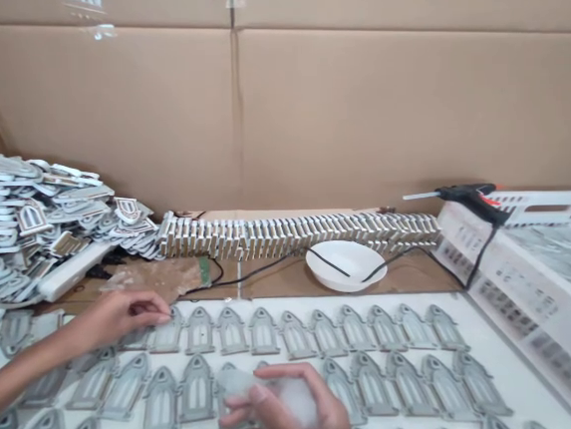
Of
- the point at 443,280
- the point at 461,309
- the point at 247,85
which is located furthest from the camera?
the point at 443,280

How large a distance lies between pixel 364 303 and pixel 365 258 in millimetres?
88

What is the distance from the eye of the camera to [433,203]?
24.01 inches

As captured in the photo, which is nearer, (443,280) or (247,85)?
(247,85)

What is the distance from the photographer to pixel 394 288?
1.702 feet

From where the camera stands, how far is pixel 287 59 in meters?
0.38

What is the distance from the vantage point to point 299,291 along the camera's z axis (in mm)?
494

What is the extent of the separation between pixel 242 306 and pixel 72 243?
0.27 m

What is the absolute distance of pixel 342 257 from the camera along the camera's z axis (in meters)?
0.53

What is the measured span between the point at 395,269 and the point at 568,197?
357 millimetres

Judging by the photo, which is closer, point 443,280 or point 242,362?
point 242,362

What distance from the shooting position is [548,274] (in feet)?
1.28

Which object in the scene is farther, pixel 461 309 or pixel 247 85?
pixel 461 309

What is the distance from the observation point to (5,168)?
14.67 inches

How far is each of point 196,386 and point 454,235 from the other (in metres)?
0.46

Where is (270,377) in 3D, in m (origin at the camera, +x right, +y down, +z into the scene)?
(-0.015, 0.186, 0.294)

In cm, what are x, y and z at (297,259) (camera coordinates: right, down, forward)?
(1.8, 10.0, 56.0)

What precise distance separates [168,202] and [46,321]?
0.899 feet

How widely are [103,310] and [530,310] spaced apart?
0.50m

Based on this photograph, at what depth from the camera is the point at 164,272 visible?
48.9cm

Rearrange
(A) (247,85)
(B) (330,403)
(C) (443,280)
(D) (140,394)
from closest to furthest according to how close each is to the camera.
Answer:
(B) (330,403) < (D) (140,394) < (A) (247,85) < (C) (443,280)

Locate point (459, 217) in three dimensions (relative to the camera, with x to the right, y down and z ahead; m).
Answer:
(0.269, 0.004, 0.523)

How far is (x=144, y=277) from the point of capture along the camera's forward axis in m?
0.47
